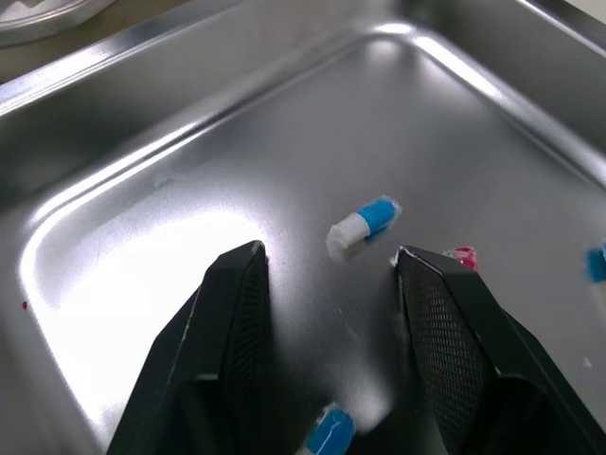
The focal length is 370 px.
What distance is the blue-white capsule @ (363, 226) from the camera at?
10.3 centimeters
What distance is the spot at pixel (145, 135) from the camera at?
11.3 centimeters
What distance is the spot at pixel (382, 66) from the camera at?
13.8 centimeters
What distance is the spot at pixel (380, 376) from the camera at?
9.2 centimeters
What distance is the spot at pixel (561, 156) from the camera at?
12.5 centimeters
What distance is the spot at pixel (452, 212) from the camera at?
11.4 centimeters
